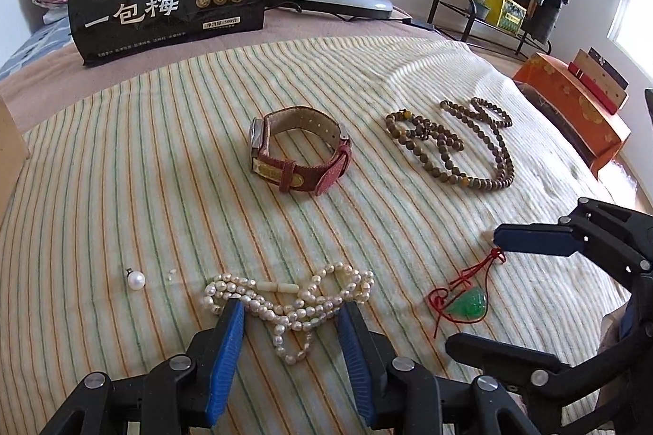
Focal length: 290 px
Q: How far should the jaws open to grab the watch? Tell me briefly.
A: Around 5.3 cm, I'd say.
Q: I want the one farther from the camera, the watch or the black snack bag. Tell me briefly.
A: The black snack bag is the farther one.
Q: Taking depth into account, what's the distance between the watch at [289, 176] and the black snack bag at [187, 3]? Tell me briefly.
A: About 27.9 cm apart.
